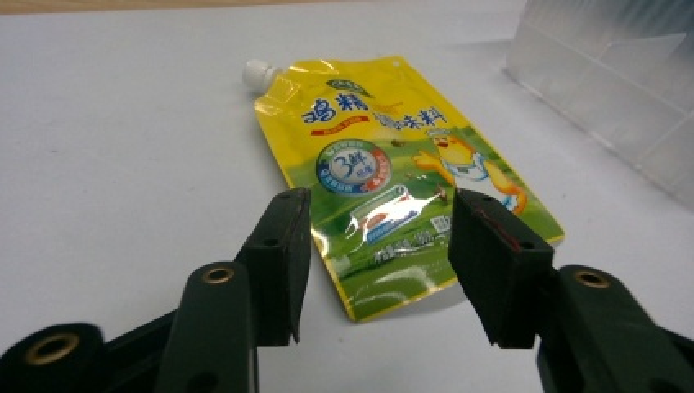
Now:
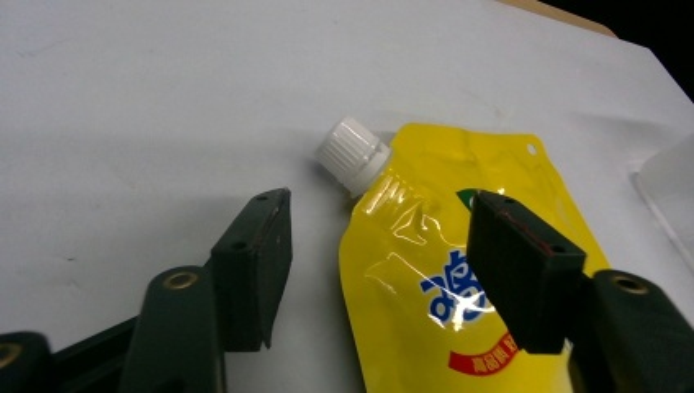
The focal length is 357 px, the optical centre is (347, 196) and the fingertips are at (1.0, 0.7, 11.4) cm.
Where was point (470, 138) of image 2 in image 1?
[345, 65]
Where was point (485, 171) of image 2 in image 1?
[355, 77]
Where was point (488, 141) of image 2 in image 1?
[360, 65]
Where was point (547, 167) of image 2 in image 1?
[407, 69]
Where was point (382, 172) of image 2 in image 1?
[276, 77]
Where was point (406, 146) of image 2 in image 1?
[296, 71]
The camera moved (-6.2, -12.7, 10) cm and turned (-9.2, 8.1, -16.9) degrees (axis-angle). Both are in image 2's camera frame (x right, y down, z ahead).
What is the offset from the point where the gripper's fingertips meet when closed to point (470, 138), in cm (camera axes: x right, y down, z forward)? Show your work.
Same point in image 1: (345, 65)
Lens distortion: small
Without the rotation = (345, 65) rotated by (9.2, -8.1, 16.9) degrees = (343, -7)
Disparity in y = -7 - 138 = -145 px
Pixels from centre = -7 - 196 = -203 px
Depth = (focal length · move down - pixels from centre · move ahead) / disparity = (357 · (-12.7) - (-203) · 10) / (-145) = (-4533.9 - (-2030)) / (-145) = -2503.9 / (-145) = 17.3 cm
Right of the camera = (x - centre x) · depth / focal length = (470 - 347) · 17.3 / 357 = 6.0 cm
Down from the camera = (y - centre y) · depth / focal length = (138 - 196) · 17.3 / 357 = -2.8 cm
Offset = (right, down, depth) - fingertips = (6.0, -2.8, 17.3) - (1.0, 0.7, 11.4) = (5.0, -3.5, 5.9) cm
If I closed now, would that point be between the fingertips? no
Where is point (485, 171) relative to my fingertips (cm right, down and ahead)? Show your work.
Same point in image 1: (355, 77)
Lens distortion: small
Without the rotation = (355, 77) rotated by (9.2, -8.1, 16.9) degrees = (349, 10)
Disparity in y = 10 - 171 = -161 px
Pixels from centre = 10 - 196 = -186 px
Depth = (focal length · move down - pixels from centre · move ahead) / disparity = (357 · (-12.7) - (-186) · 10) / (-161) = (-4533.9 - (-1860)) / (-161) = -2673.9 / (-161) = 16.6 cm
Right of the camera = (x - centre x) · depth / focal length = (485 - 347) · 16.6 / 357 = 6.4 cm
Down from the camera = (y - centre y) · depth / focal length = (171 - 196) · 16.6 / 357 = -1.2 cm
Offset = (right, down, depth) - fingertips = (6.4, -1.2, 16.6) - (1.0, 0.7, 11.4) = (5.4, -1.9, 5.2) cm
If I closed now, would that point be between the fingertips? no
